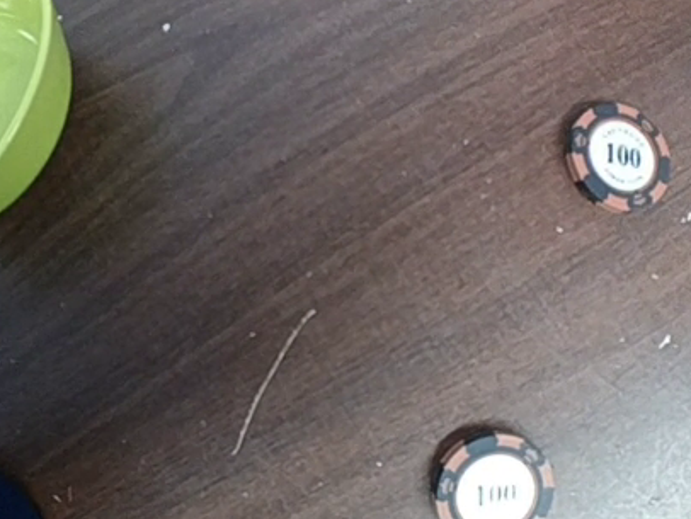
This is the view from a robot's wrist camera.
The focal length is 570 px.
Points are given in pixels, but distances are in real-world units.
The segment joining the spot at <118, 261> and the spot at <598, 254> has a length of 17 cm.
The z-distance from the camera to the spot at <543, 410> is 18 cm.
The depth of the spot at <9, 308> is 19 cm.
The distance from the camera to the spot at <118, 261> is 19 cm.
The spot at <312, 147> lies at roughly 20 cm from the camera.
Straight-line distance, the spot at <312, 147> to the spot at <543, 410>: 12 cm.
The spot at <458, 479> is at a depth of 17 cm.
